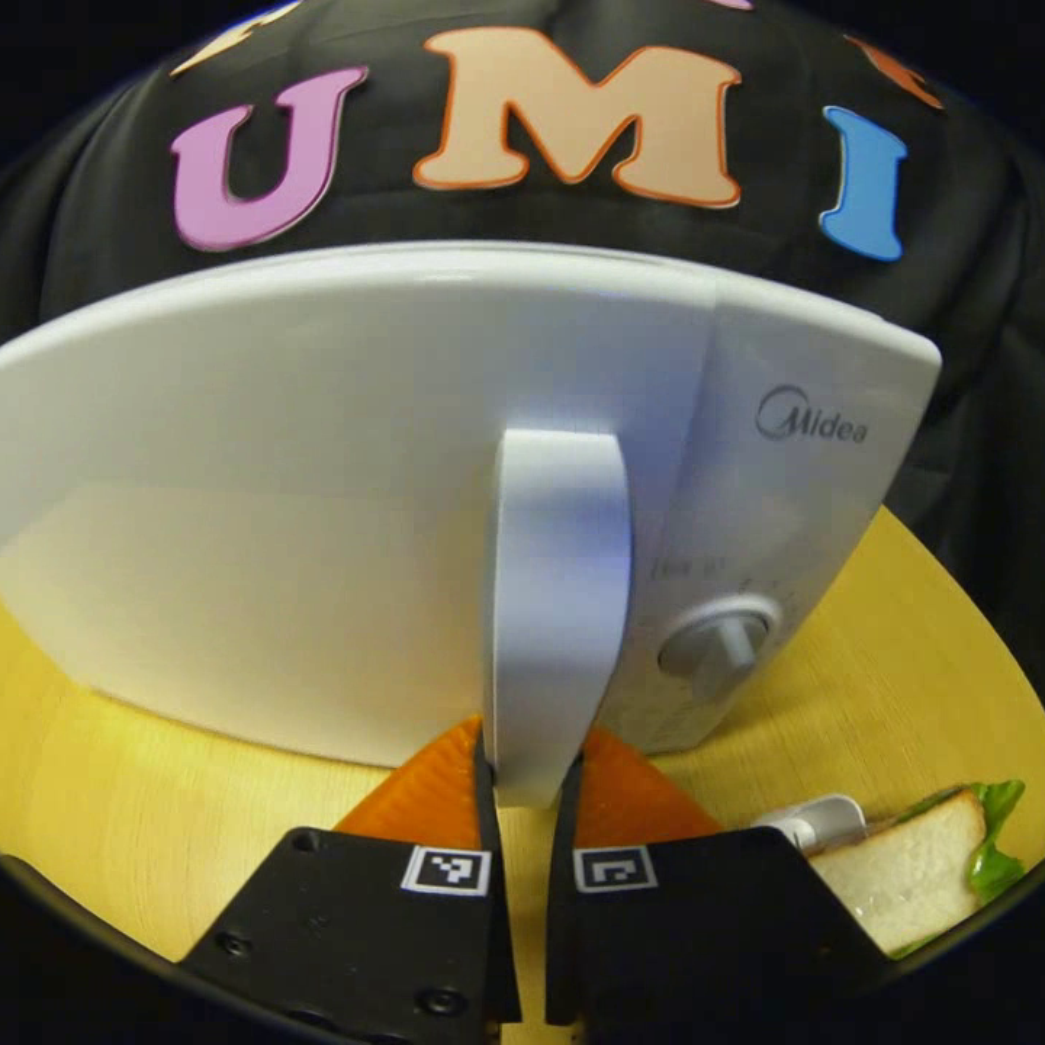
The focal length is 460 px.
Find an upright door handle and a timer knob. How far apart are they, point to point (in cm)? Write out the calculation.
Upright door handle: at (550, 581), depth ≈ 6.6 cm
Timer knob: at (716, 648), depth ≈ 12.0 cm
Gap in the image plane ≈ 5.8 cm
Depth gap = 12.0 - 6.6 = 5.4 cm
Straight-line distance = √(gap in the image plane² + depth gap²) = √(5.8² + 5.4²) = 7.9 cm
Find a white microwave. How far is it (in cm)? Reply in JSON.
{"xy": [327, 492], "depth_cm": 8.5}
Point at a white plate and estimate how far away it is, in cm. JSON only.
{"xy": [819, 817], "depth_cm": 16.4}
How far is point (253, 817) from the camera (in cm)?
16.2
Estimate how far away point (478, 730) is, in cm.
12.8
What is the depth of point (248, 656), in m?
0.127
